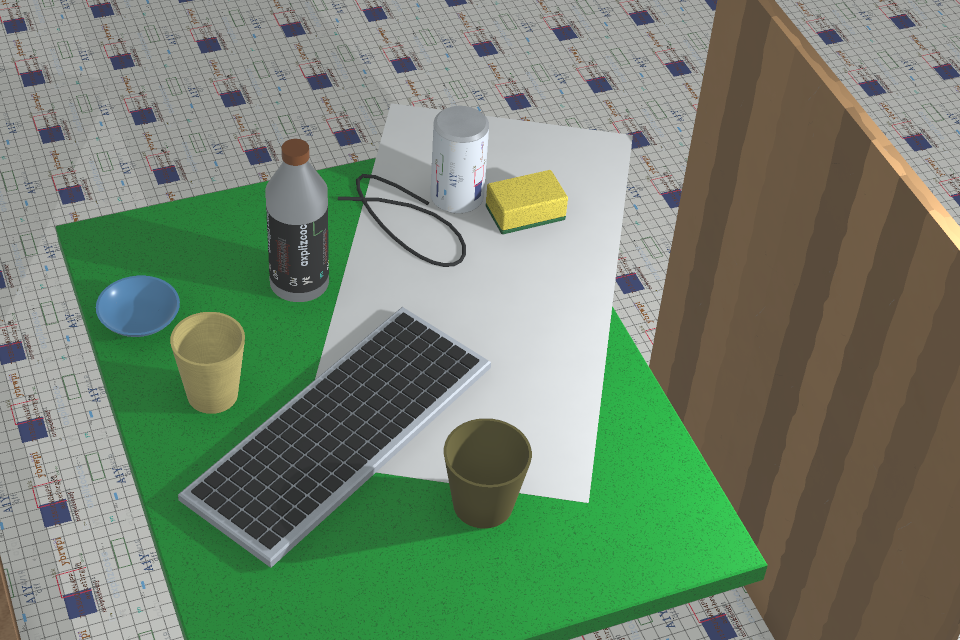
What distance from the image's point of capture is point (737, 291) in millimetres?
2366

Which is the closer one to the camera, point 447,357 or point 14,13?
point 447,357

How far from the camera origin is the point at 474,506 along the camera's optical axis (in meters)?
1.755

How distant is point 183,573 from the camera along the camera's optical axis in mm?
1733

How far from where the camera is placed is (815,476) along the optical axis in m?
2.273

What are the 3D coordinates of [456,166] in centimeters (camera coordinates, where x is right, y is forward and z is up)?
(-2.8, 205.6, 18.2)

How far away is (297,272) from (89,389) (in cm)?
92.8

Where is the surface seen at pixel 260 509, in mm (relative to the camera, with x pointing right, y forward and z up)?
(-225, 1771, -194)

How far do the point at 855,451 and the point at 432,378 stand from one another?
58.2 cm

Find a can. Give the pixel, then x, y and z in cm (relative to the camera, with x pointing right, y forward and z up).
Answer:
[459,159], at (-2.4, 204.7, 19.0)

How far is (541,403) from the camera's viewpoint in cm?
191.3

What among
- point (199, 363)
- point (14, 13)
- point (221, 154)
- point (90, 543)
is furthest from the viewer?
point (14, 13)

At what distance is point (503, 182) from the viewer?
2103 mm

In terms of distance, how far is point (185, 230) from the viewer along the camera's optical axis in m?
2.071

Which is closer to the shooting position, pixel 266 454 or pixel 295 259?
pixel 266 454

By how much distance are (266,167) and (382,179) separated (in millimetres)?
1058

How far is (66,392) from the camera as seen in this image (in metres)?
2.768

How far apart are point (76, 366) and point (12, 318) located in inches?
6.22
